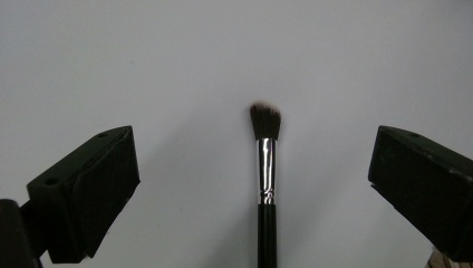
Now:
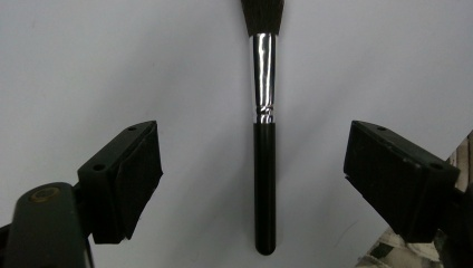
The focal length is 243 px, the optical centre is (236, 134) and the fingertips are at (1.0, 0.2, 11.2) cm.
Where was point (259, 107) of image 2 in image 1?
[263, 191]
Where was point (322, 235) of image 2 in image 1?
out of view
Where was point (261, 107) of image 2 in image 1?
[265, 191]
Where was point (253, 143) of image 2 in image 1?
[257, 221]
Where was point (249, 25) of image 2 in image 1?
[256, 132]
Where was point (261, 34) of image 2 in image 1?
[265, 138]
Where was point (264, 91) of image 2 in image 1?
[267, 178]
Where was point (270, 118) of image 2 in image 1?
[272, 200]
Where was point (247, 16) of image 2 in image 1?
[254, 126]
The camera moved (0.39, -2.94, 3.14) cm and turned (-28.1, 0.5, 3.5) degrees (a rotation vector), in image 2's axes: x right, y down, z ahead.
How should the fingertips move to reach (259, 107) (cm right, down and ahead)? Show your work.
Same point in image 1: (263, 191)
Lens distortion: small
Without the rotation = (263, 191) rotated by (28.1, -0.5, -3.5) degrees = (261, 68)
Parallax in y = 68 - 107 = -39 px
Pixels from centre = 68 - 134 = -66 px
Depth = (focal length * move down - pixels from centre * move ahead) / parallax = (243 * (-2.94) - (-66) * 3.14) / (-39) = (-714.42 - (-207.24)) / (-39) = -507.18 / (-39) = 13.0 cm
Right of the camera = (x - centre x) * depth / focal length = (259 - 236) * 13.0 / 243 = 1.2 cm
Down from the camera = (y - centre y) * depth / focal length = (107 - 134) * 13.0 / 243 = -1.4 cm
Offset = (right, down, depth) - fingertips = (1.2, -1.4, 13.0) - (1.0, 0.2, 11.2) = (0.2, -1.6, 1.8) cm
Between the fingers? no
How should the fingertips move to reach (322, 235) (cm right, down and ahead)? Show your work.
Same point in image 1: out of view, so can't triangulate
Depth ≈ 14.1 cm
Right of the camera = (x - centre x) * depth / focal length = (322 - 236) * 14.1 / 243 = 5.0 cm
Down from the camera = (y - centre y) * depth / focal length = (235 - 134) * 14.1 / 243 = 5.9 cm
Offset = (right, down, depth) - fingertips = (5.0, 5.9, 14.1) - (1.0, 0.2, 11.2) = (4.0, 5.7, 2.9) cm
Between the fingers? no
